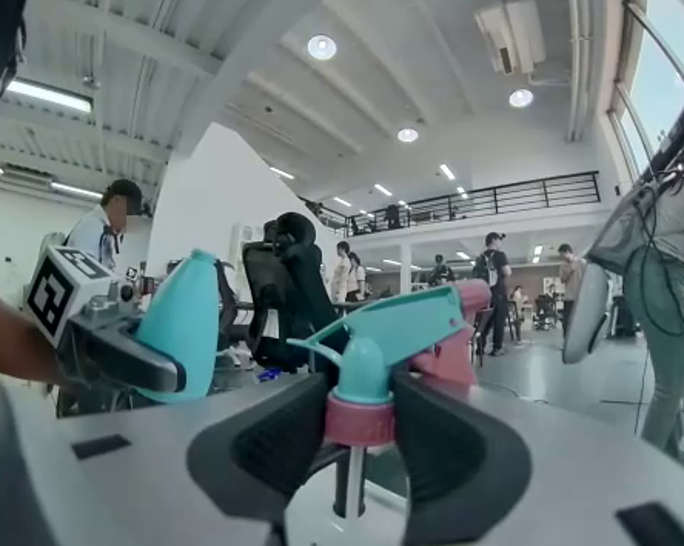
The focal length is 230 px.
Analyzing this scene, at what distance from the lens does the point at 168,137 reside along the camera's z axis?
2.449 meters

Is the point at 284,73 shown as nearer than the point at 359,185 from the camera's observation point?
Yes

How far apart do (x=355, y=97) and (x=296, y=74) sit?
5.132 feet

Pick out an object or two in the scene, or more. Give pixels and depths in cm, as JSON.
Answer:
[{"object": "bottle", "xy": [182, 326], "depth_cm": 17.5}]

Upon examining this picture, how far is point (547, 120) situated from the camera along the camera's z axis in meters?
3.775

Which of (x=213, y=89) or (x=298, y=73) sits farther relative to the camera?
(x=298, y=73)

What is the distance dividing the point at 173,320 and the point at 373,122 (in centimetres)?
727.3

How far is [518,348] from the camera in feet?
10.730

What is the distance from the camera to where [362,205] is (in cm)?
765.1

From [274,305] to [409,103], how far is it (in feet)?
20.741

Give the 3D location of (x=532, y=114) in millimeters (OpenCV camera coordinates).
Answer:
(4645, -3881, 3914)

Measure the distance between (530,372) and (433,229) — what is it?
4.401m

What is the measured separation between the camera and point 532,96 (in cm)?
306.8

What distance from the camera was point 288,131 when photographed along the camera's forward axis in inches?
244.55

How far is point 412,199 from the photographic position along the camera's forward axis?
7.298 meters

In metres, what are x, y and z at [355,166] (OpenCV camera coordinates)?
(0.406, -3.498, 7.179)

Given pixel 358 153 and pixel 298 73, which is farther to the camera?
pixel 358 153

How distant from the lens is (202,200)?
3.074 m
